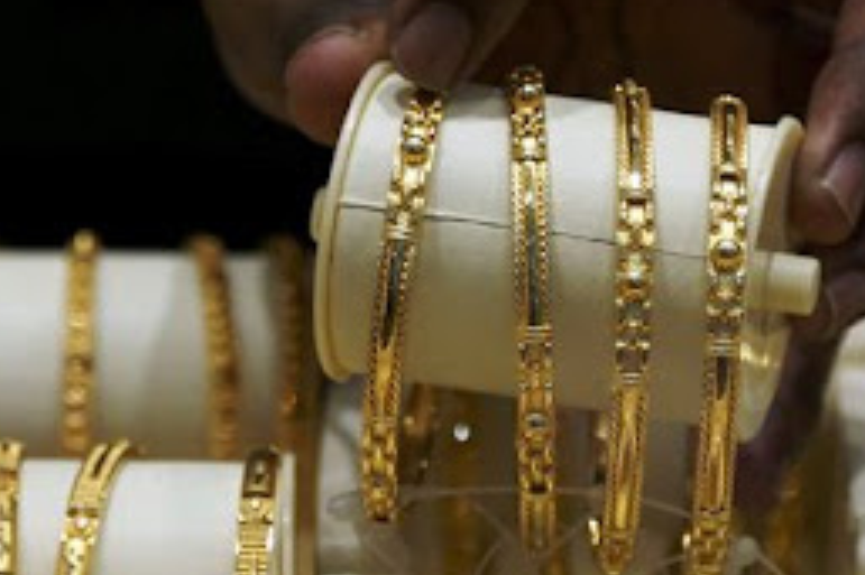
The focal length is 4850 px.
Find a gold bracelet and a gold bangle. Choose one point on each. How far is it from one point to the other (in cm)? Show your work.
Gold bracelet: pixel (627, 334), depth ≈ 63.0 cm
Gold bangle: pixel (395, 300), depth ≈ 62.9 cm
Offset across the image ≈ 3.0 cm
Depth offset = 63.0 - 62.9 = 0.1 cm
Distance = √(offset across the image² + depth offset²) = √(3.0² + 0.1²) = 3.0 cm
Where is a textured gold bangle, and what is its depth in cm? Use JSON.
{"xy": [721, 348], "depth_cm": 63.1}
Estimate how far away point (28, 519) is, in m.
0.655
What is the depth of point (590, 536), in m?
0.667
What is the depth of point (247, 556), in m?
0.648
